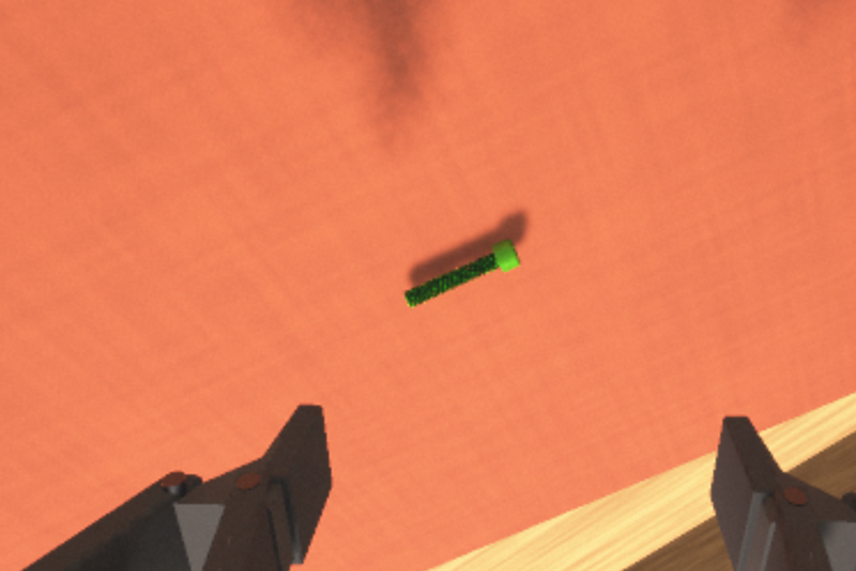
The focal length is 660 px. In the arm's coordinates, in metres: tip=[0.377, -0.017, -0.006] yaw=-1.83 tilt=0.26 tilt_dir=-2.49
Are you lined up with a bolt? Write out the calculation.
Bolt: at (465, 272)
Where the gripper would land: (484, 293)
Error right in the picture ~ -0.007 m
Error up in the picture ~ 0.014 m
Picture right, in the arm's axes = (cos(yaw), sin(yaw)) = (cos(-1.83), sin(-1.83)) = (-0.256, -0.967)
Picture up, in the arm's axes = (-sin(yaw), cos(yaw)) = (0.967, -0.256)
Move = error right * picture right + error up * picture up = -0.007 * (-0.256, -0.967) + 0.014 * (0.967, -0.256) = (0.015, 0.003) m
Goal = tip + move = (0.377, -0.017) + (0.015, 0.003) = (0.392, -0.014) m
Distance to move = sqrt(0.015**2 + 0.003**2) = 0.015 m
Lined up (within 0.02 m)? 0.015 < 0.02, so yes
